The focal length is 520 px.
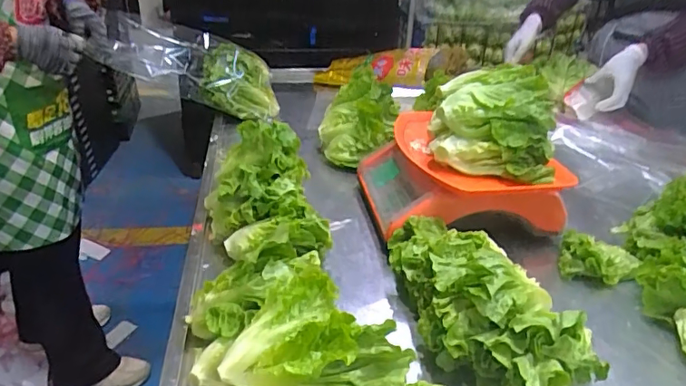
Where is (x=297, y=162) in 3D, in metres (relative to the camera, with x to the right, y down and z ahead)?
(-0.075, -0.050, 0.848)

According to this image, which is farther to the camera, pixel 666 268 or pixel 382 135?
pixel 382 135

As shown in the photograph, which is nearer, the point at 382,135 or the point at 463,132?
the point at 463,132

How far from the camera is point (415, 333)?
63.3cm

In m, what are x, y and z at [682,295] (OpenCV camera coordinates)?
(0.428, 0.130, 0.653)

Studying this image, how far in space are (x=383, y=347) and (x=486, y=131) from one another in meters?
0.421

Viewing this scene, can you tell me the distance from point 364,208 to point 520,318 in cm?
46.0

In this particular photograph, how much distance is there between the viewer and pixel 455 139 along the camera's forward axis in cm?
78.5

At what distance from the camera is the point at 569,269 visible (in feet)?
2.509

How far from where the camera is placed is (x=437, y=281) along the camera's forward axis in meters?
0.618

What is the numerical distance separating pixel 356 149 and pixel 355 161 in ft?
0.090

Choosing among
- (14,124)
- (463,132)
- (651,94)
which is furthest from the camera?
(651,94)

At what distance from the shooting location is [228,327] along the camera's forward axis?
55.1 cm

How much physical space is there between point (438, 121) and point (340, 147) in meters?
0.308

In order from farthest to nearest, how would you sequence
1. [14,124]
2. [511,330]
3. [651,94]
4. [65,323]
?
1. [65,323]
2. [651,94]
3. [14,124]
4. [511,330]

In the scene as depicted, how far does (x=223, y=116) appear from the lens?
4.063 ft

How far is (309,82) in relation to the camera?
1.580 m

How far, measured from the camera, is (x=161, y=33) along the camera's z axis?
128.5 centimetres

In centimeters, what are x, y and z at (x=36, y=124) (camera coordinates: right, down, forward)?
(-69.8, -15.6, 118.1)

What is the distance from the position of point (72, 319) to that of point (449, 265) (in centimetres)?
150.0

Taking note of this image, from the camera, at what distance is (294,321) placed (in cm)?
52.9

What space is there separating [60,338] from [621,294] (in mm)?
1640

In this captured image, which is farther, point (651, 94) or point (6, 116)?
point (651, 94)
